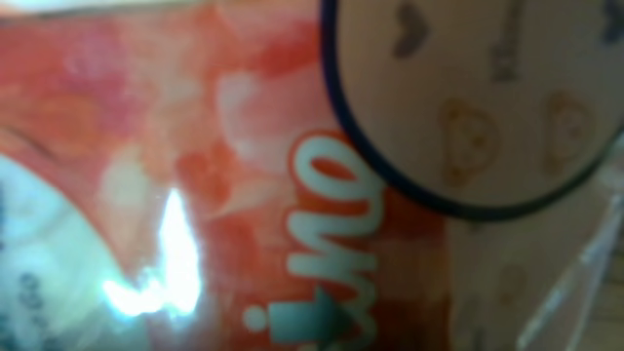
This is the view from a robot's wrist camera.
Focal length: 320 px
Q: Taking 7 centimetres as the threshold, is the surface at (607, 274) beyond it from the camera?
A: Yes
